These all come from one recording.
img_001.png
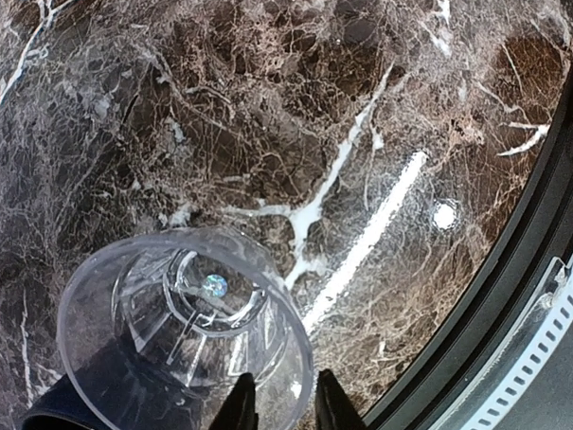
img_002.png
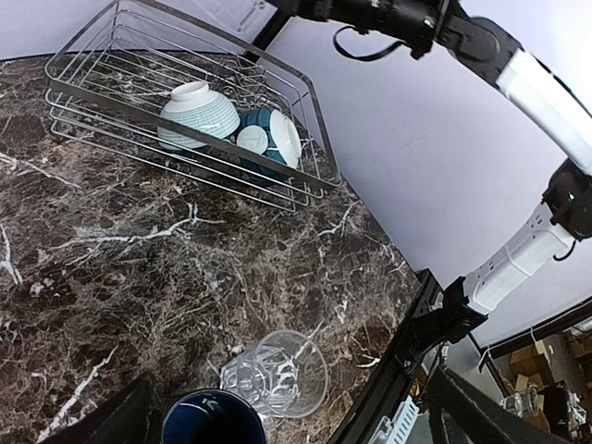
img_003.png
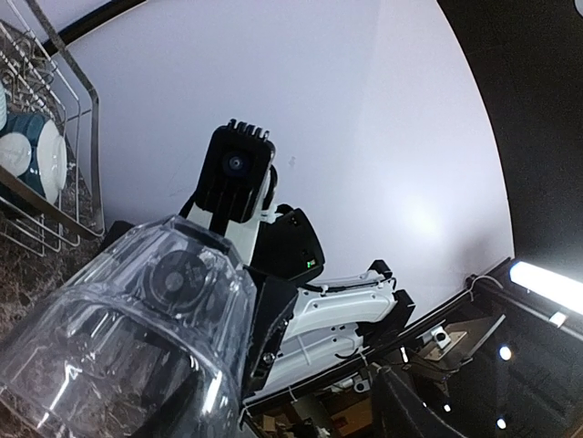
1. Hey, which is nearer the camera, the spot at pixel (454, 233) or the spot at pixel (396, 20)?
The spot at pixel (396, 20).
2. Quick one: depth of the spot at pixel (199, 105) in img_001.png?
16.2cm.
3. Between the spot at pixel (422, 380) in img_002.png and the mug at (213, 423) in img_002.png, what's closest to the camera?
The mug at (213, 423) in img_002.png.
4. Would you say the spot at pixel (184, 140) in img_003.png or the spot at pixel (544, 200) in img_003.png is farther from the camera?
The spot at pixel (544, 200) in img_003.png.
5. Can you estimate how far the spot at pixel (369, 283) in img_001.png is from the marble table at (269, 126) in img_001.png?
10.2cm.
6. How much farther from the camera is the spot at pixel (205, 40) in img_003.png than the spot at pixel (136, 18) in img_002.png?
12.2cm.
